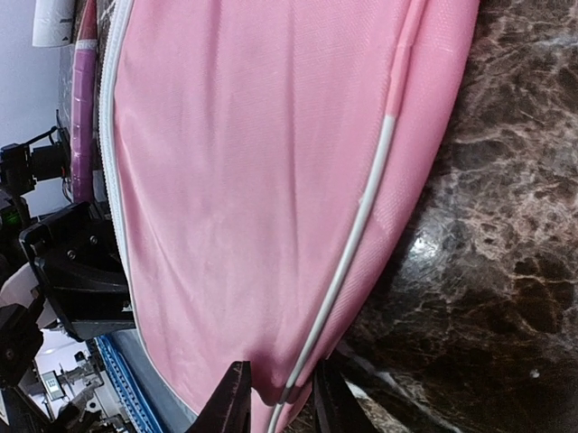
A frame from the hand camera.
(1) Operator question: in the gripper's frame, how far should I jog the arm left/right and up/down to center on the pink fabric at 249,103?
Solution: Left 0.009m, up 0.081m.
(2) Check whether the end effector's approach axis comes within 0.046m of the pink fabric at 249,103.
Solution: No.
